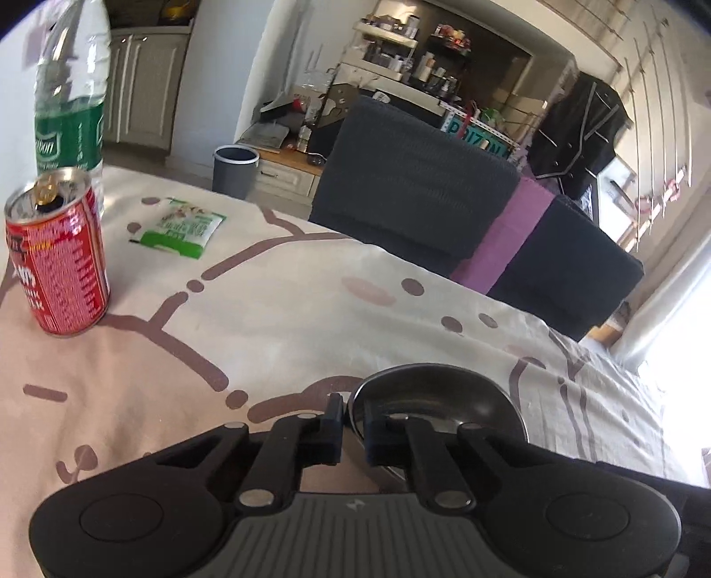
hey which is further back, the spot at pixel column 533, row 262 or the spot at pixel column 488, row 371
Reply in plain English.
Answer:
It's the spot at pixel column 533, row 262.
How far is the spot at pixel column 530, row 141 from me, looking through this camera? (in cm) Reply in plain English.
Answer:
Approximately 136.1 centimetres.
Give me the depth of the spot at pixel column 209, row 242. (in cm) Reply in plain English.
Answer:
It's about 26.4 centimetres away.
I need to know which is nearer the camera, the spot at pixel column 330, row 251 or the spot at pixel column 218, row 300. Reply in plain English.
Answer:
The spot at pixel column 218, row 300 is closest.
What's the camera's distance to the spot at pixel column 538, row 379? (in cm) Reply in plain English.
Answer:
30.1 centimetres.
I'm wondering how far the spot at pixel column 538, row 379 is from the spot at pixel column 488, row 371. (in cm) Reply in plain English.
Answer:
About 7.2 centimetres apart.
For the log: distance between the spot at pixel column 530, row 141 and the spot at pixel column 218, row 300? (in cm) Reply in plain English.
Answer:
Just about 179.2 centimetres.
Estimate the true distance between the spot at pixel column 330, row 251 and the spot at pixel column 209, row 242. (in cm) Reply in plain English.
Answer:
11.4 centimetres or so.
